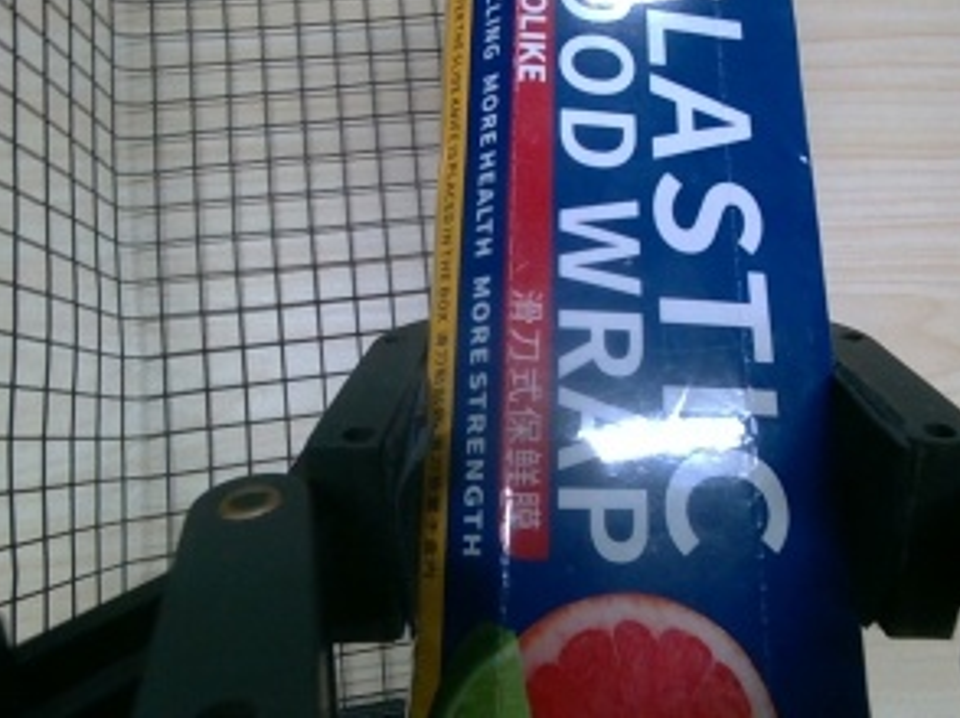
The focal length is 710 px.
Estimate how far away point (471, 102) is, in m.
0.10
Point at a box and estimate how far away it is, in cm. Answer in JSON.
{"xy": [631, 592], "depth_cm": 7.7}
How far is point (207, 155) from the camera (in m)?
0.25
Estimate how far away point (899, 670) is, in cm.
24.5
